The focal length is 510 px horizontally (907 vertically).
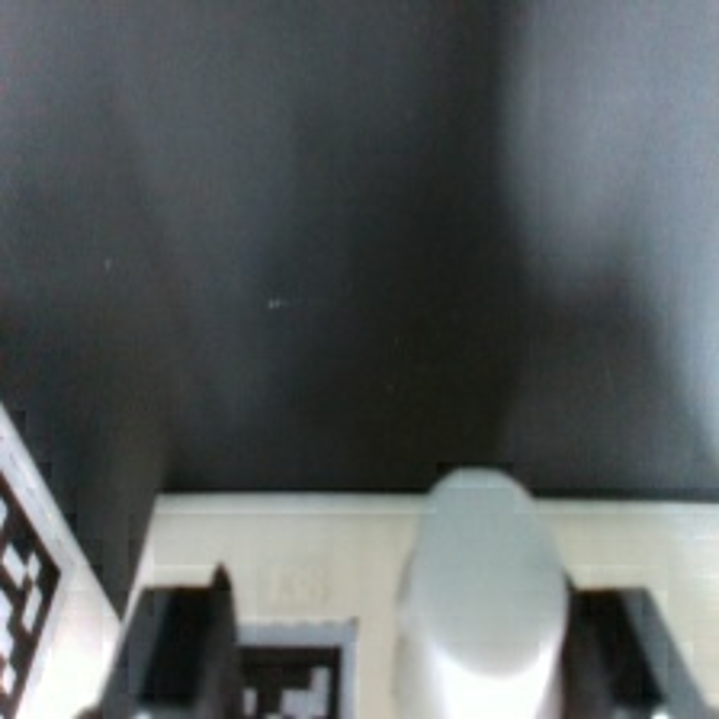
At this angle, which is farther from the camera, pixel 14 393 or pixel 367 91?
pixel 14 393

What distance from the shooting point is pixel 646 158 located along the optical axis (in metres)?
0.083

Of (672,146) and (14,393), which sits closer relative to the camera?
(672,146)

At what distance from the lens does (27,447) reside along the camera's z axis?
0.109 metres

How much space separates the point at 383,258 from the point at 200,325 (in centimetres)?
3.6

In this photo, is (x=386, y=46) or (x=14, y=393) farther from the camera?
(x=14, y=393)

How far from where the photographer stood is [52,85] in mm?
80

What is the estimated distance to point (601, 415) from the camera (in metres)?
0.103

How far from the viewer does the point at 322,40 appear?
7.7cm

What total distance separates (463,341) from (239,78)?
0.048 metres

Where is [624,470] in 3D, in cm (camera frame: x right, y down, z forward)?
(5.5, 1.4, 10.8)

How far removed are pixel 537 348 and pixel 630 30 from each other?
0.035 metres

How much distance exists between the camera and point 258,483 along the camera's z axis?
0.348ft

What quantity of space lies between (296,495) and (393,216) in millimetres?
39

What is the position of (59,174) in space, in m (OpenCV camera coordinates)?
(-0.051, -0.017, 0.085)

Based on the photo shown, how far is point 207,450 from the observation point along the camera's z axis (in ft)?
0.356

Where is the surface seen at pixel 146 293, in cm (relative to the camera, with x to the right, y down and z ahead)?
(-4.0, -0.6, 9.4)

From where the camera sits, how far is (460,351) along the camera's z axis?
0.098 metres

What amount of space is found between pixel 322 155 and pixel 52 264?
51 mm

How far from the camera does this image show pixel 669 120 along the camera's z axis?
8.0cm
